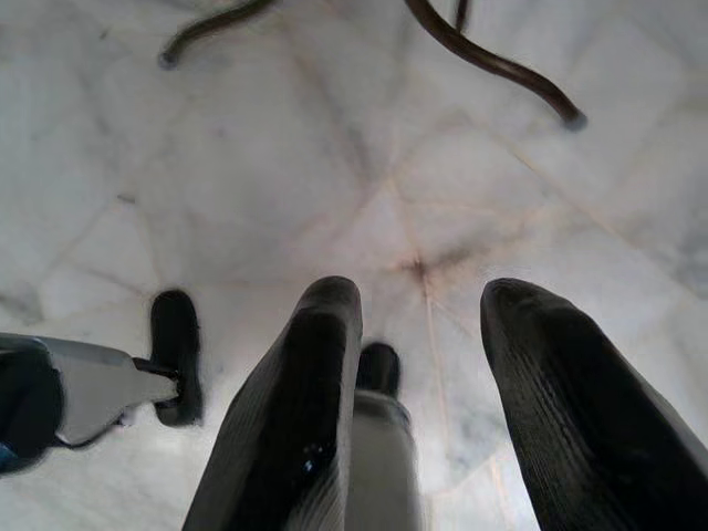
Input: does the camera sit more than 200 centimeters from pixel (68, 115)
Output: no
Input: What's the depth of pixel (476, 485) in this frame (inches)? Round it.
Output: 24 inches, roughly.
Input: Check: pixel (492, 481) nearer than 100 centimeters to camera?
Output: yes
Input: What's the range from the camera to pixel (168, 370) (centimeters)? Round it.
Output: 59 centimeters.
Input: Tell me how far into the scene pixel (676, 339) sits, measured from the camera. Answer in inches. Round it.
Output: Approximately 24 inches.
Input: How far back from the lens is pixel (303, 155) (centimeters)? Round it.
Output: Somewhere near 67 centimeters.
